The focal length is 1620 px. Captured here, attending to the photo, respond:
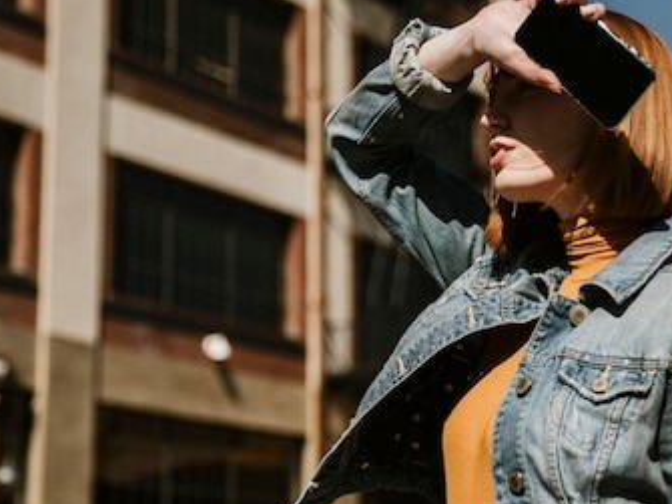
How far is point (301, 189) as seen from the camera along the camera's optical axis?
27081 mm

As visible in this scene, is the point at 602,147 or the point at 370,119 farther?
the point at 370,119

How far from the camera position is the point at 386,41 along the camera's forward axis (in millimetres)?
29494

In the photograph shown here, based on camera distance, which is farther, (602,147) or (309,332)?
(309,332)

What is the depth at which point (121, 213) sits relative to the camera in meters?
23.6

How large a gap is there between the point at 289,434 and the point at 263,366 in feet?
4.05

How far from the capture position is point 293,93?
2748cm

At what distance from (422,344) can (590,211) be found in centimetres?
37

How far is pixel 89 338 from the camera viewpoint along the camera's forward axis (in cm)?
2256

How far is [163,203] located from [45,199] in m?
2.60

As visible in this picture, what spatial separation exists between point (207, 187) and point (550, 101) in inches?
894

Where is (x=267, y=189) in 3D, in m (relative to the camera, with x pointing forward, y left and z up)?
(26.32, 1.10, 1.01)

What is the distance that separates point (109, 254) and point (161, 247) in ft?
4.34

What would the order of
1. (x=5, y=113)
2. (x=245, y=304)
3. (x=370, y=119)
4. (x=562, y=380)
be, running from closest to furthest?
1. (x=562, y=380)
2. (x=370, y=119)
3. (x=5, y=113)
4. (x=245, y=304)

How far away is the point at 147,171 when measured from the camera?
24.2 m

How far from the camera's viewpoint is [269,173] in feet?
86.5

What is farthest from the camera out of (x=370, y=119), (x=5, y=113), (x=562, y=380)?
(x=5, y=113)

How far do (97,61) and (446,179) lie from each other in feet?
67.6

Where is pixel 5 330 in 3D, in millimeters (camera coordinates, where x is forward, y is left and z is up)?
(21203, 4302, -1019)

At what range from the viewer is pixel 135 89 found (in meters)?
24.1

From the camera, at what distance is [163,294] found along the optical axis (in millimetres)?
24294

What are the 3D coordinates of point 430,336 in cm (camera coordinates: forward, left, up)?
(278, -16, -14)

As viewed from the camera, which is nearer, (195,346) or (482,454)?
(482,454)
